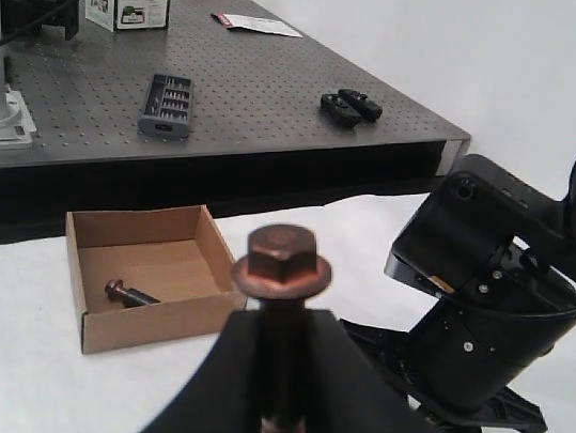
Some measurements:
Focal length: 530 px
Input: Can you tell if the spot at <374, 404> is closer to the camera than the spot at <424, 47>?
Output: Yep.
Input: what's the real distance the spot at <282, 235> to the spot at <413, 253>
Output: Around 24 cm.
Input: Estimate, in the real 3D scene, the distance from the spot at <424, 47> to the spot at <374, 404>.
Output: Around 108 cm.
